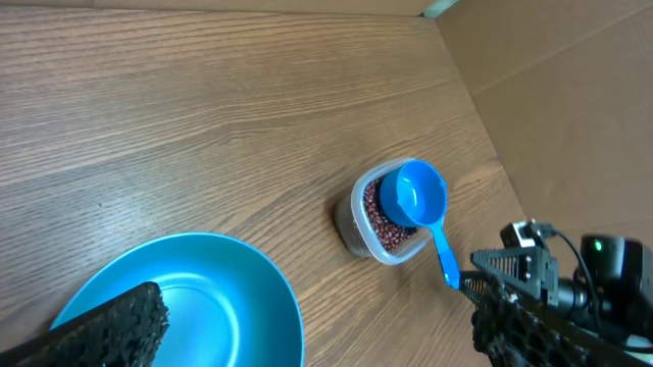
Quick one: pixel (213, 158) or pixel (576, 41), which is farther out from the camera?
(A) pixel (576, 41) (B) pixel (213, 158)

(A) pixel (576, 41)

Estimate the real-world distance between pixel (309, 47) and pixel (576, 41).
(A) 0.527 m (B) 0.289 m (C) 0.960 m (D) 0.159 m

(A) 0.527 m

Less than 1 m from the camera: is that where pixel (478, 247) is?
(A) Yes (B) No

(A) Yes

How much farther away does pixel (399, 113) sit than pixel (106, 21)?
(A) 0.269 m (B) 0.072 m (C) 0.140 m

(A) 0.269 m

